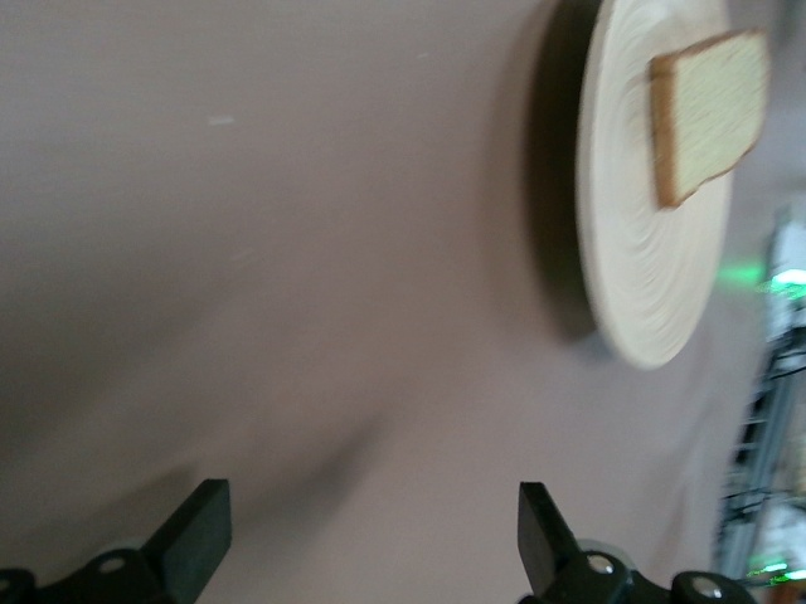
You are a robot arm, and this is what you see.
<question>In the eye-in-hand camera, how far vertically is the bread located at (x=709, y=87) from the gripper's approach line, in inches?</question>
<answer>Up by 8.3 in</answer>
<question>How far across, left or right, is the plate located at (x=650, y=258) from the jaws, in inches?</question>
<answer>Right by 7.9 in</answer>
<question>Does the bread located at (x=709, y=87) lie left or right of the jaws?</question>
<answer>Right</answer>
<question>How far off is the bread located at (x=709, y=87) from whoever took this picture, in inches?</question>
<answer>Approximately 14.6 in</answer>
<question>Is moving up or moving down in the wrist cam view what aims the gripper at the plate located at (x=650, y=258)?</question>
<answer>Up</answer>
